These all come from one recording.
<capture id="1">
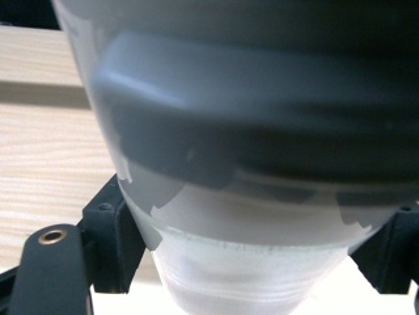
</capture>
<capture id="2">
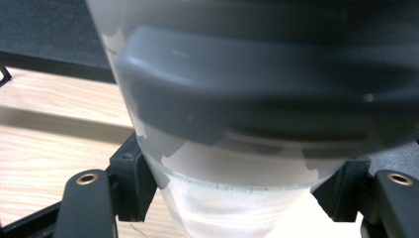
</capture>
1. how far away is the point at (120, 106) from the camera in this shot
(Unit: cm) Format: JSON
{"result_cm": 39.9}
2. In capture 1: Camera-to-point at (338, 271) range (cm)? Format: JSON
{"result_cm": 19.5}
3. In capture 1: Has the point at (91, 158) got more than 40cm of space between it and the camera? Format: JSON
{"result": false}
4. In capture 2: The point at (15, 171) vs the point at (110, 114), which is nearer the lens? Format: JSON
{"result": "point at (15, 171)"}
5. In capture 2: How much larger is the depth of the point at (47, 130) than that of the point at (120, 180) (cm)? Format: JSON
{"result_cm": 27.4}
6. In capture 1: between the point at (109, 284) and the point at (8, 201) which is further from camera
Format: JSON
{"result": "point at (8, 201)"}
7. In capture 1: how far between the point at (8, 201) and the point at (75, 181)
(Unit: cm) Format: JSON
{"result_cm": 5.1}
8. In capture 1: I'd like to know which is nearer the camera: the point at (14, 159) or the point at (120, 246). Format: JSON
{"result": "point at (120, 246)"}
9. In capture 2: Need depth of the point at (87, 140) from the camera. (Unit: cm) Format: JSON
{"result_cm": 34.1}
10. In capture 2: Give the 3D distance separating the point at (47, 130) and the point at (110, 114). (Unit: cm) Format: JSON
{"result_cm": 9.6}
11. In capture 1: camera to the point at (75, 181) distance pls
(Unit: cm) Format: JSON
{"result_cm": 24.1}
